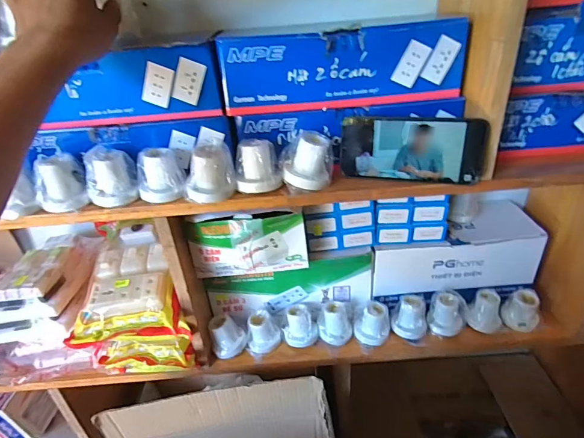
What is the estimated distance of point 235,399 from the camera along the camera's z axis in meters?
0.55

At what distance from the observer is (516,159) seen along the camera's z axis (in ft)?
1.62

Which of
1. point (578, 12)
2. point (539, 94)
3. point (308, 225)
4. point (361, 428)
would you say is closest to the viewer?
point (578, 12)

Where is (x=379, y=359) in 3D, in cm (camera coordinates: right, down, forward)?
(14.2, 22.8, 60.1)

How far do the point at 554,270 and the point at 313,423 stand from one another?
0.48 metres

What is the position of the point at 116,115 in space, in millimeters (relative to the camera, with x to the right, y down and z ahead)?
(-213, -125, 454)

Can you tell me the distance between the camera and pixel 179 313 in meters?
0.54

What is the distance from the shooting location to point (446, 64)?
1.436ft

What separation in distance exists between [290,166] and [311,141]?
0.04 meters

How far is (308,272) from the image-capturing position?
2.066 feet

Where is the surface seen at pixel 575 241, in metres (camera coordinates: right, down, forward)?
(0.448, 0.035, 0.575)

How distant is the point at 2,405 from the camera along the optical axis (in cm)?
73.5

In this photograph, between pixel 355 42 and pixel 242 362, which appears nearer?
pixel 355 42

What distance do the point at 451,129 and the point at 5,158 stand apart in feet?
1.37

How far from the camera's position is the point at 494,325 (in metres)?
0.62

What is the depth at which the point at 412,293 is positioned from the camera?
2.111 feet

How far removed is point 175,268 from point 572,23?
555 millimetres

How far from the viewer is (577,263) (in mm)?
578

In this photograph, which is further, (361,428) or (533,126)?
(361,428)

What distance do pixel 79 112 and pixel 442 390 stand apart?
0.92 meters

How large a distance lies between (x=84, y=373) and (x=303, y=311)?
370 mm

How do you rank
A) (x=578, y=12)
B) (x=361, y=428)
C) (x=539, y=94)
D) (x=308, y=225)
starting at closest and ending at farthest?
(x=578, y=12)
(x=539, y=94)
(x=308, y=225)
(x=361, y=428)
